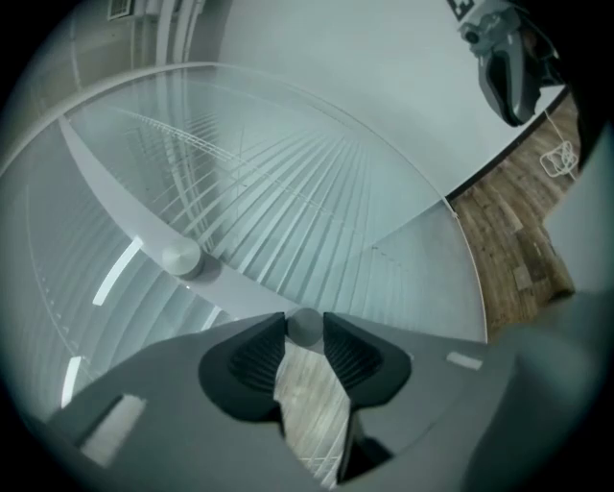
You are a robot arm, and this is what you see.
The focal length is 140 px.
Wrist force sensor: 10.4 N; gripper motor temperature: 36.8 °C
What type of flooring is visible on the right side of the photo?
Brown wood-look planks
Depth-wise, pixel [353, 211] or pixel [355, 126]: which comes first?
Pixel [353, 211]
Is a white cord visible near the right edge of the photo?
Yes
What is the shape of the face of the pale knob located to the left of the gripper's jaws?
Round
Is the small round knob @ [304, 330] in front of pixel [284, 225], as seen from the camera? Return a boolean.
True
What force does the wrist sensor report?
10.4 N
